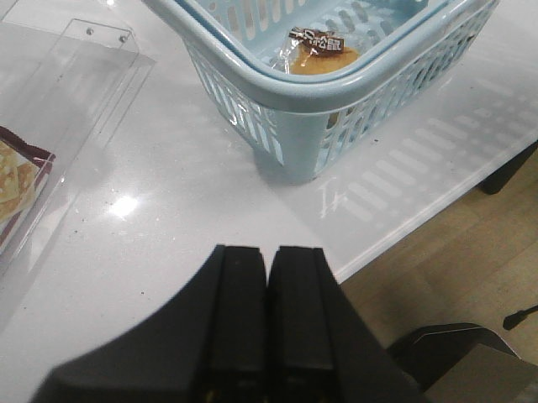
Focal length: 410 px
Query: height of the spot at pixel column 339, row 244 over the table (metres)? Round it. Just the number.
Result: 0.00
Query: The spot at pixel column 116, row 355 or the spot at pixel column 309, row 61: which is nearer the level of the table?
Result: spot at pixel column 309, row 61
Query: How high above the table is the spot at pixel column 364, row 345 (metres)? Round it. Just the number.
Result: 0.29
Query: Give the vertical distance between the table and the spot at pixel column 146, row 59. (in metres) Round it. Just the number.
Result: 0.00
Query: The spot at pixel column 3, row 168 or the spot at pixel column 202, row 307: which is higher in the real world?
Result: spot at pixel column 202, row 307
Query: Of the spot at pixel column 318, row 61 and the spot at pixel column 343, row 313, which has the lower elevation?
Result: spot at pixel column 318, row 61
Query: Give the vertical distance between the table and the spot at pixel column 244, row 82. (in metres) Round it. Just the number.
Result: 0.18
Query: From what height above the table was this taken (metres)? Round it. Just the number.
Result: 0.37
